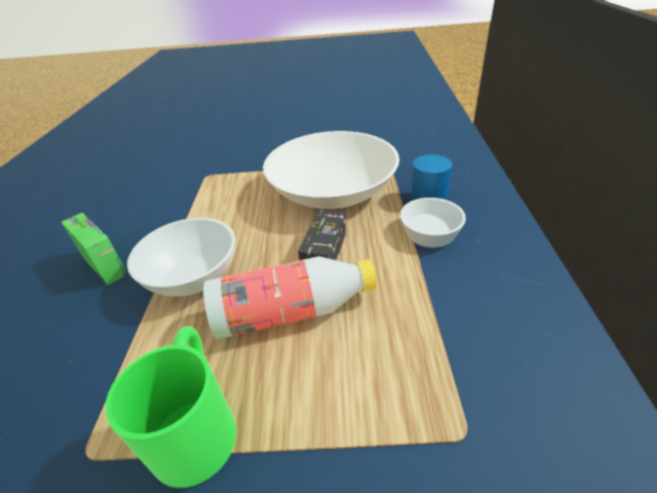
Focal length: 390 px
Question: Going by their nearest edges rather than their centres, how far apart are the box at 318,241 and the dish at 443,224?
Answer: Approx. 7 cm.

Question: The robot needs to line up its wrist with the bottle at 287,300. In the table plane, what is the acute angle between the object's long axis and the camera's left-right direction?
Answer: Approx. 13°.

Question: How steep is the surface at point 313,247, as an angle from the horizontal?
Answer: Approx. 0°.

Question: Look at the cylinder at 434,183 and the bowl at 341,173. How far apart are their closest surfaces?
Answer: Approx. 2 cm.

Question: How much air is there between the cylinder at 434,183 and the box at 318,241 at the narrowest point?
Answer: Approx. 11 cm.

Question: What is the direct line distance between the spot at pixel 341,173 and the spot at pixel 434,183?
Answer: Approx. 16 cm.

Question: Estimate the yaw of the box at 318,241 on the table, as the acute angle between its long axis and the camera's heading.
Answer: Approx. 18°.

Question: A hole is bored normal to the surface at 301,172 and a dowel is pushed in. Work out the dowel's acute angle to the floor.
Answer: Approx. 54°.

